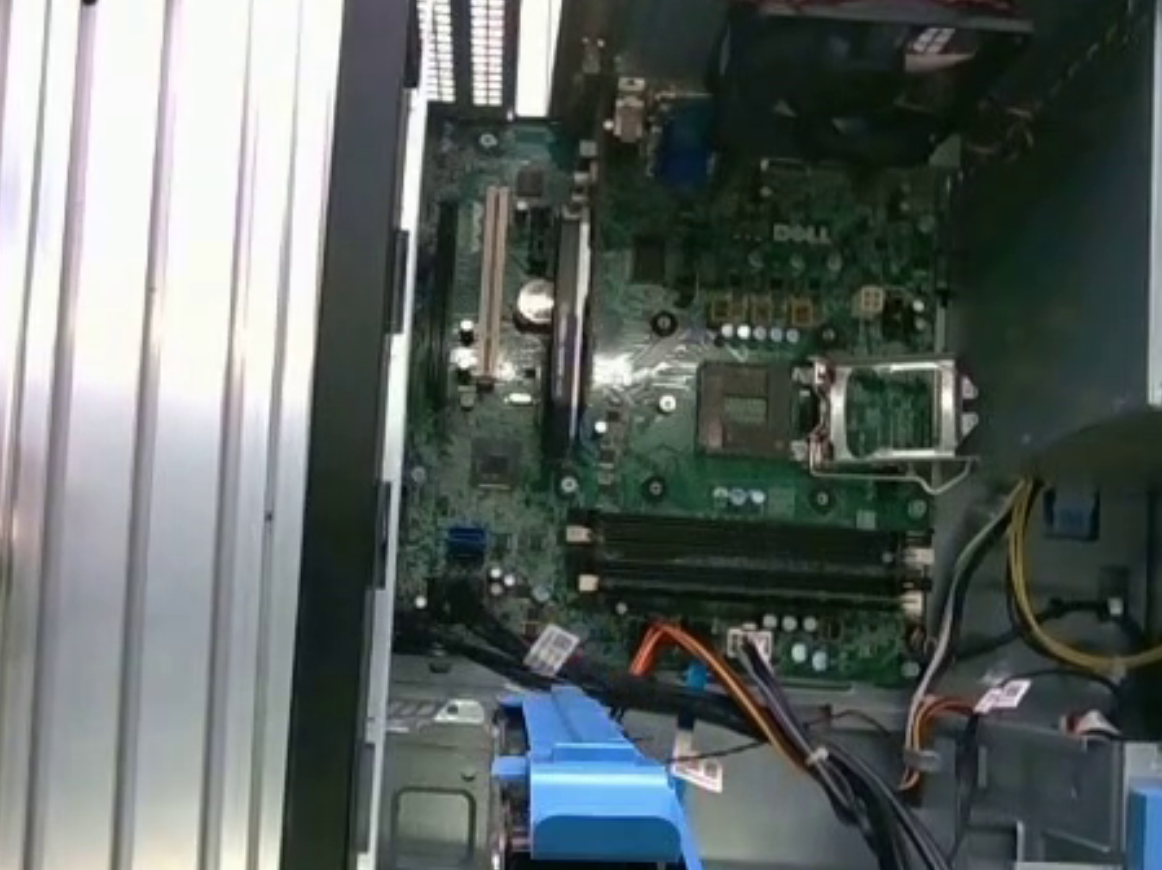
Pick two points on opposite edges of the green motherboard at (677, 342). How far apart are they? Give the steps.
Actual span ≈ 19.9 cm
Edges: (656, 615), (690, 181)
Span in the image = √((690 - 656)² + (615 - 181)²) = 435 px
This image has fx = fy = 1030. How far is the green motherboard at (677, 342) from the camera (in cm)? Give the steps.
Depth = focal length × actual span / span in the image = 1030 × 19.9 / 435 = 47.1 cm
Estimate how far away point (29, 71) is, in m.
0.483
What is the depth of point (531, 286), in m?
0.454
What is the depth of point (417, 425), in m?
0.455
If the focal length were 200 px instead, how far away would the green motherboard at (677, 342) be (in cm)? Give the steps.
Depth = focal length × actual span / span in the image = 200 × 19.9 / 435 = 9.1 cm
